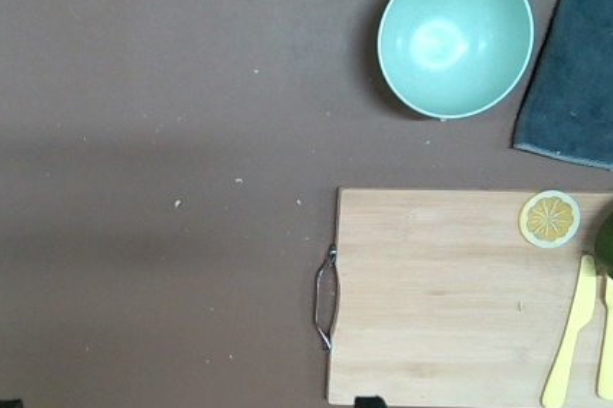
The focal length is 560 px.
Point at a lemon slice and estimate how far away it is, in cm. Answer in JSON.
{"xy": [550, 215], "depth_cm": 54.7}
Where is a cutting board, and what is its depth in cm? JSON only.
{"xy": [450, 317], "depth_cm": 57.6}
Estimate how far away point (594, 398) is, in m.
0.59
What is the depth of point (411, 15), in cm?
50.8
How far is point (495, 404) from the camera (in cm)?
59.5
